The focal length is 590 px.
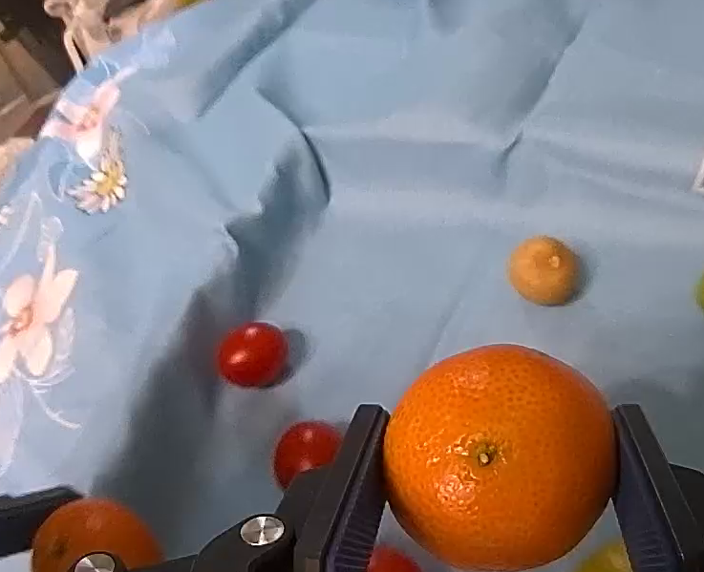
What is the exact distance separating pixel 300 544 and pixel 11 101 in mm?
2209

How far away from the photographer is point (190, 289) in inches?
10.01

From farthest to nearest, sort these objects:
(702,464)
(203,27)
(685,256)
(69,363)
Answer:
(203,27), (69,363), (685,256), (702,464)

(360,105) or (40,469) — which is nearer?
(40,469)

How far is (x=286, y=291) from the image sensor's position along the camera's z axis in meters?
0.275

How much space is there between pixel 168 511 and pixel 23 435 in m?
0.117

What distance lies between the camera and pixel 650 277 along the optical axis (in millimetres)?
214

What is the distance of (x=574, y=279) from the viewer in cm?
21.4

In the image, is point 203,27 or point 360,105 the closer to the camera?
point 360,105

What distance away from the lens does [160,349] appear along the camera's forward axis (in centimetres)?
23.8

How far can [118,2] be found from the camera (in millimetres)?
613

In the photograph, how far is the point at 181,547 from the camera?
21.3 centimetres

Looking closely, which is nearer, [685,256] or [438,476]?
[438,476]

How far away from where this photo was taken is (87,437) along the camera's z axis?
26.0 cm

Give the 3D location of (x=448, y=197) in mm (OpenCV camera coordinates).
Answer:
(44, -41, 268)

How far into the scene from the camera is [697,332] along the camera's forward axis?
0.635ft

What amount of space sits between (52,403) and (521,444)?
0.894 ft

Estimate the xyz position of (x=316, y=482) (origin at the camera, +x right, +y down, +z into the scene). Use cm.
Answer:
(-0.7, 3.4, 10.0)

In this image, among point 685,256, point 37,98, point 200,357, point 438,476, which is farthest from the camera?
point 37,98

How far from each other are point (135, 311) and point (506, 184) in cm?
19.8

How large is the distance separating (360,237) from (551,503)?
20.3 cm

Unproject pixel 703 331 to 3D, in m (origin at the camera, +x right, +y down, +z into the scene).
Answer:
(0.131, 0.019, 0.193)
